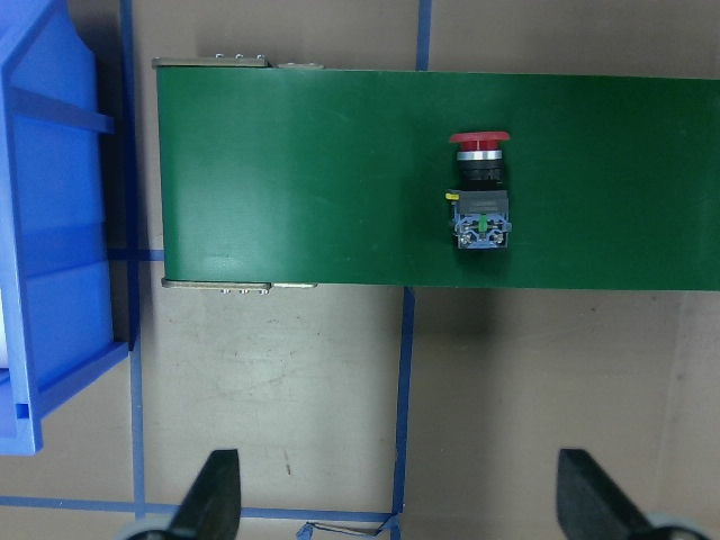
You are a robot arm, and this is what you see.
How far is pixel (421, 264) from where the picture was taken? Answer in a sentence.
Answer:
It's about 14.9 inches away.
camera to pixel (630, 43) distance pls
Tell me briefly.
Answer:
16.5 inches, roughly.
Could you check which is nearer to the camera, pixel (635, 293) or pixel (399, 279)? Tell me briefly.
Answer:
Looks like pixel (399, 279).
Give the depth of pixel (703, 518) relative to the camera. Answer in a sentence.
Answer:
Its depth is about 19.1 inches.
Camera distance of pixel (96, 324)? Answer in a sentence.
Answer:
I'd estimate 16.8 inches.
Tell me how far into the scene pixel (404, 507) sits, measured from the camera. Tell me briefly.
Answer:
About 19.1 inches.
